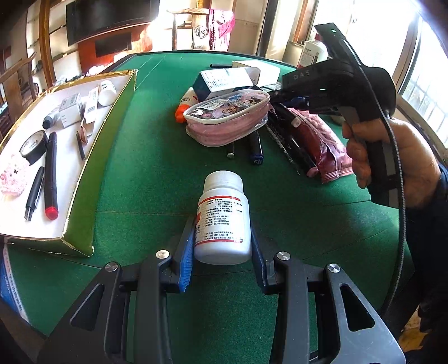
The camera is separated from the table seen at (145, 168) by 15.8 centimeters.
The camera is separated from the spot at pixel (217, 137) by 16.9 centimeters.
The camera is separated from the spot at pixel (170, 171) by 16.0 centimeters.
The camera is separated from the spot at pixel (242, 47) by 164.3 centimeters.
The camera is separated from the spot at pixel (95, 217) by 11.9 centimeters.
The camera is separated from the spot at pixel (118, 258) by 10.4 centimeters.
